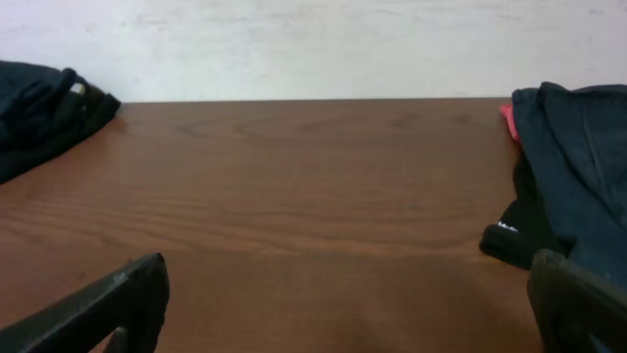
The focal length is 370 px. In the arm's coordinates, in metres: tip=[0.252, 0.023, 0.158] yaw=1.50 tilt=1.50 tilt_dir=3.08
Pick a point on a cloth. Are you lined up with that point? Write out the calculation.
Cloth: pixel (616, 139)
Spot straight below the gripper: below the picture
Gap right in the picture ~ 0.278 m
Gap up in the picture ~ 0.282 m
Picture right, in the arm's axes = (cos(yaw), sin(yaw)) = (cos(1.50), sin(1.50)) = (0.071, 0.997)
Picture up, in the arm's axes = (-sin(yaw), cos(yaw)) = (-0.997, 0.071)
Move = gap right * picture right + gap up * picture up = 0.278 * (0.071, 0.997) + 0.282 * (-0.997, 0.071) = (-0.261, 0.297) m
Target = tip + move = (0.252, 0.023) + (-0.261, 0.297) = (-0.009, 0.320) m
Length of the move = sqrt((-0.261)**2 + 0.297**2) = 0.395 m
Lined up (within 0.02 m)? 0.395 >= 0.02, so no
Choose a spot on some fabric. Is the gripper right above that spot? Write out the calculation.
Fabric: pixel (521, 234)
Spot straight below the gripper: below the picture
Gap right in the picture ~ 0.138 m
Gap up in the picture ~ 0.176 m
Picture right, in the arm's axes = (cos(yaw), sin(yaw)) = (cos(1.50), sin(1.50)) = (0.071, 0.997)
Picture up, in the arm's axes = (-sin(yaw), cos(yaw)) = (-0.997, 0.071)
Move = gap right * picture right + gap up * picture up = 0.138 * (0.071, 0.997) + 0.176 * (-0.997, 0.071) = (-0.166, 0.150) m
Target = tip + move = (0.252, 0.023) + (-0.166, 0.150) = (0.086, 0.173) m
Length of the move = sqrt((-0.166)**2 + 0.150**2) = 0.224 m
Lined up (within 0.02 m)? 0.224 >= 0.02, so no
